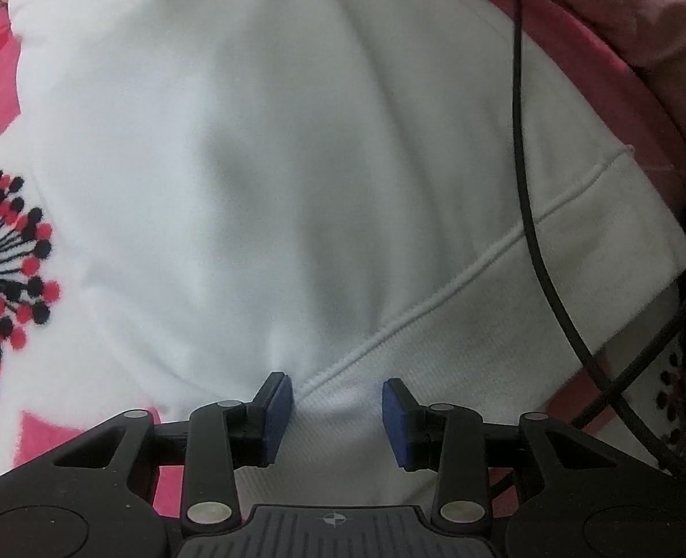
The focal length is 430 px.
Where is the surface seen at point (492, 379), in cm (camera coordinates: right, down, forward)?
(5.4, 3.6, 15.0)

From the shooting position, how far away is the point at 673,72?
228 mm

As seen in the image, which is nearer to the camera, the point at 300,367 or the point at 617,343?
the point at 300,367

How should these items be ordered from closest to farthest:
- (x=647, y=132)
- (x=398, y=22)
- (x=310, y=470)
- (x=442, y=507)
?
(x=442, y=507) → (x=310, y=470) → (x=398, y=22) → (x=647, y=132)

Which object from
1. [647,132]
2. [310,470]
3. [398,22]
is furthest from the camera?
[647,132]

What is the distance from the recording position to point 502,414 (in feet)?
0.484

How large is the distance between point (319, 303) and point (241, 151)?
0.064m

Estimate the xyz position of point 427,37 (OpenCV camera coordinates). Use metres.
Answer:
(0.040, -0.114, 0.181)

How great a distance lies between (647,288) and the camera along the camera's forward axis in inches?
6.27

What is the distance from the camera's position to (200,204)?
152mm

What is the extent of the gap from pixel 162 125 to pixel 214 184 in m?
0.040

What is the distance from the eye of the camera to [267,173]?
0.509 ft

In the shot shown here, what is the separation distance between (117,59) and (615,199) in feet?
0.803

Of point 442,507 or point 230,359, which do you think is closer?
point 442,507

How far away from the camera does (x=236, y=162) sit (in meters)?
0.155

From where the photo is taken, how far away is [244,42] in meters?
0.168

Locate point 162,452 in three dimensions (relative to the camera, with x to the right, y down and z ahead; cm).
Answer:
(-4.1, 3.9, 8.7)

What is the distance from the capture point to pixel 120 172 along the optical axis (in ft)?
0.527

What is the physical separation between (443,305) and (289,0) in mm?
154

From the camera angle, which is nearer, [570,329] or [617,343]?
[570,329]

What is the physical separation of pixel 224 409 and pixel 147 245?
0.275 ft

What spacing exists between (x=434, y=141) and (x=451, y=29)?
72 millimetres

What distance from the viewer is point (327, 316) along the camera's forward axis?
0.146 m
